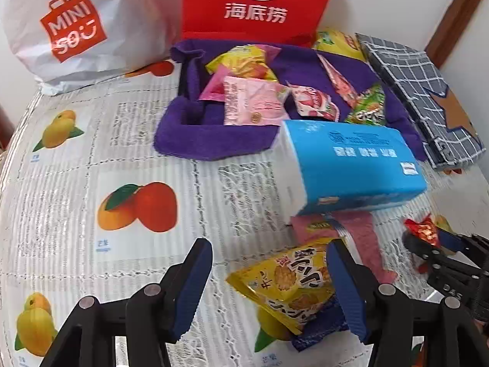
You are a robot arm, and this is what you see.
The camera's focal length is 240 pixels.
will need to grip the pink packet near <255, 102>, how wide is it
0.066 m.
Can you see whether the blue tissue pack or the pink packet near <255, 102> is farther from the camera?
The pink packet.
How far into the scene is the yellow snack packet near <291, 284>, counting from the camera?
0.149 m.
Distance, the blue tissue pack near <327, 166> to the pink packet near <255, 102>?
0.107 m.
